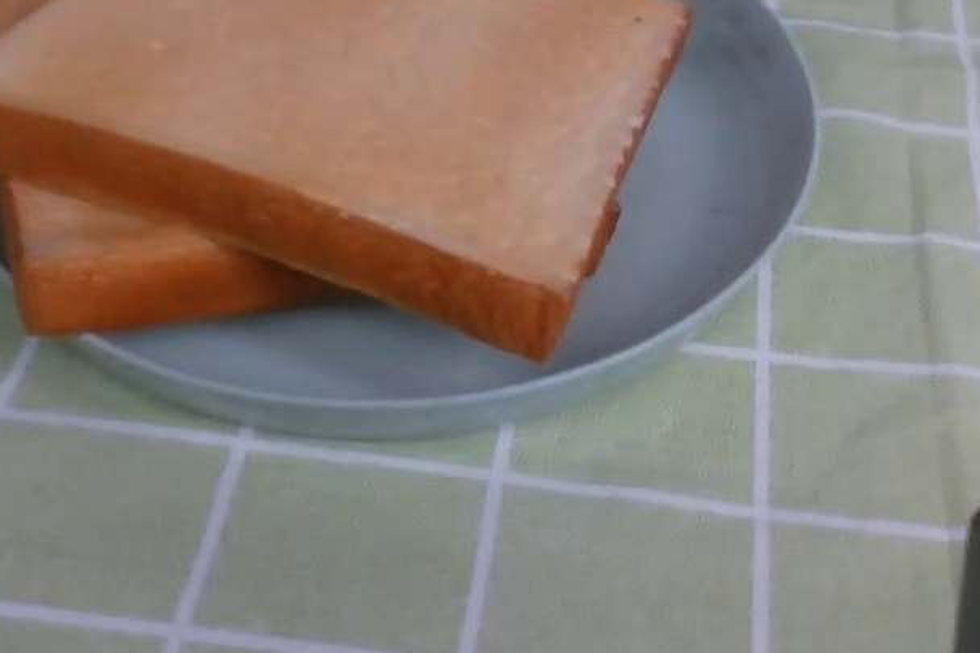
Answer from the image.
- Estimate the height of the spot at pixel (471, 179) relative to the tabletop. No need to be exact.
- around 4 centimetres
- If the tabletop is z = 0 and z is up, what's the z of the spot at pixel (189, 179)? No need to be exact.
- around 5 centimetres
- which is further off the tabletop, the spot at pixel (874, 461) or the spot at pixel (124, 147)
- the spot at pixel (124, 147)
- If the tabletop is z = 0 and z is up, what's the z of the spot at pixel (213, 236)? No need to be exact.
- around 4 centimetres
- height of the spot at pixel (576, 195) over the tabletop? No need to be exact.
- around 4 centimetres
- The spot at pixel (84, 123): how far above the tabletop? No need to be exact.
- around 5 centimetres
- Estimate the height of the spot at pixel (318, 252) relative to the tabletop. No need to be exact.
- around 4 centimetres
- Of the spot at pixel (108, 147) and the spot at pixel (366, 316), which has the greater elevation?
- the spot at pixel (108, 147)
